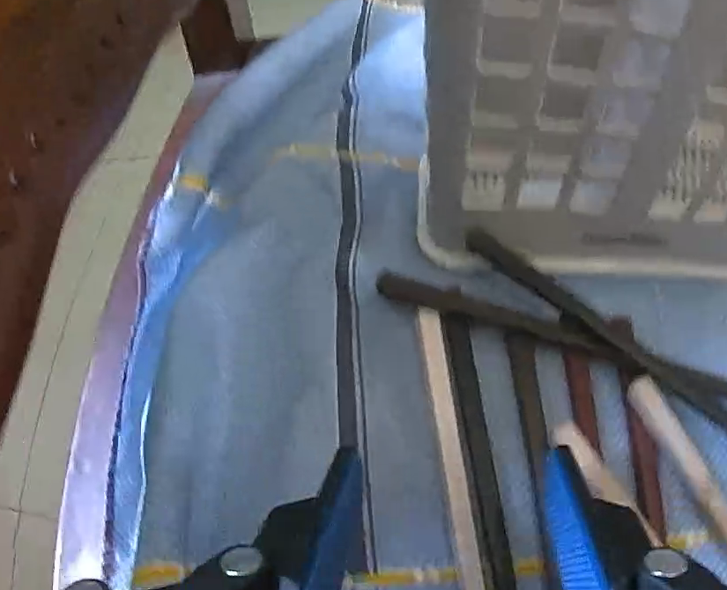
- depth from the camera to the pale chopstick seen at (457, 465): 14.6 centimetres
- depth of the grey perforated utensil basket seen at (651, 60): 10.2 centimetres
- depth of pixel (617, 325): 16.6 centimetres
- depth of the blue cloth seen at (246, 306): 17.1 centimetres
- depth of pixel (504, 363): 16.3 centimetres
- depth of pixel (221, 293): 17.7 centimetres
